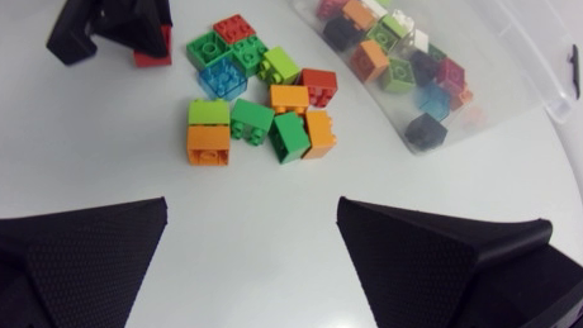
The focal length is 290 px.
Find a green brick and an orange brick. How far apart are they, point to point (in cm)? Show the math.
Green brick: pixel (251, 115), depth ≈ 22.3 cm
Orange brick: pixel (207, 138), depth ≈ 21.0 cm
Gap across the image ≈ 3.7 cm
Depth gap = 22.3 − 21.0 = 1.3 cm
Total distance = √(gap across the image² + depth gap²) = √(3.7² + 1.3²) = 3.9 cm
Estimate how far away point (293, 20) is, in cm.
31.1
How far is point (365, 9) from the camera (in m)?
0.222
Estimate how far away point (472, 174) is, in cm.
26.5
